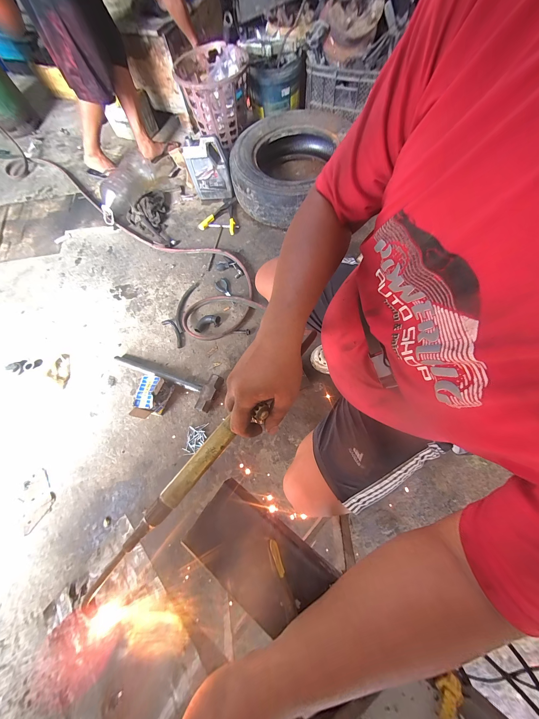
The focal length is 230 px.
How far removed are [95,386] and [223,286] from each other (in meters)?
0.69

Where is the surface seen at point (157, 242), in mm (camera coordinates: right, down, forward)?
(-554, -578, 1138)

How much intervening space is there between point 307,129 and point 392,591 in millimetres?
1773

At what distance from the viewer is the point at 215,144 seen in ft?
3.55

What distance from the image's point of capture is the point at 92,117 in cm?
106.9

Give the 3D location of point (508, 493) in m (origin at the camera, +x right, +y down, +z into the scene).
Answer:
(0.228, 0.128, 0.220)

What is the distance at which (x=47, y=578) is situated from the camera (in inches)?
29.49

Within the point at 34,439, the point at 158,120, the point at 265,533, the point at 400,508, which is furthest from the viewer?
the point at 158,120

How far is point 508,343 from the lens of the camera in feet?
0.56

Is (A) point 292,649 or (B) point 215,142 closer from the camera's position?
(A) point 292,649

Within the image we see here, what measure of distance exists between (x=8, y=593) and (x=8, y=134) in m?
2.32

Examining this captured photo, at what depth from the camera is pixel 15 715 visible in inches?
25.74

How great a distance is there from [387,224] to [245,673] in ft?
1.57

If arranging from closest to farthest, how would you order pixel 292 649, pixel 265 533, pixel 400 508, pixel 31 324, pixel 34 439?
pixel 292 649 < pixel 265 533 < pixel 400 508 < pixel 34 439 < pixel 31 324

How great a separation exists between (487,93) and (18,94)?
8.122 ft

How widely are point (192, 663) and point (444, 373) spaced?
0.42 metres

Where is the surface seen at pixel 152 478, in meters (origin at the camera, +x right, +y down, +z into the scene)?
(-0.420, 0.427, 0.827)

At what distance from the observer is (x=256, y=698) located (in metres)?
0.22

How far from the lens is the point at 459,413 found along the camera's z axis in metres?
0.22

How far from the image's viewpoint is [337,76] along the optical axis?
1230 mm

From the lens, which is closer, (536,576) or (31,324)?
(536,576)

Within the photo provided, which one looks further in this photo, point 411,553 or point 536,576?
point 411,553

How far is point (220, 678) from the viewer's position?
235mm
